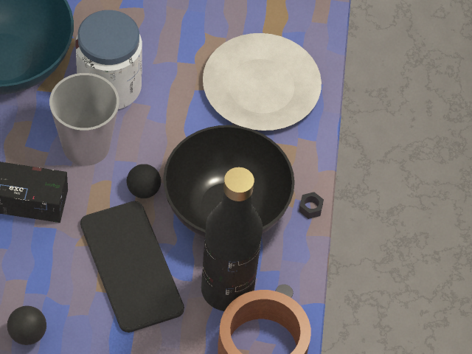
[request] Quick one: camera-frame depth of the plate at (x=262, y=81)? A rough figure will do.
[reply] 7 feet.
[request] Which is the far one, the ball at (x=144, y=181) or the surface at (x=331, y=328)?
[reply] The surface at (x=331, y=328).
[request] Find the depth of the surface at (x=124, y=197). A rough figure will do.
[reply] 6 feet.
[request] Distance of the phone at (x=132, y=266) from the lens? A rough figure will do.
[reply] 6 feet.
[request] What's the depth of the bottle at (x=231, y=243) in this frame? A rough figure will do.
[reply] 6 feet.
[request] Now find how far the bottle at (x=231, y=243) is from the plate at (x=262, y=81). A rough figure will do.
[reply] 1 foot.
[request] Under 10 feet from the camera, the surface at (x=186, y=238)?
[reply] Yes.
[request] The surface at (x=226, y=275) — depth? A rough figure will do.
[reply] 6 feet.
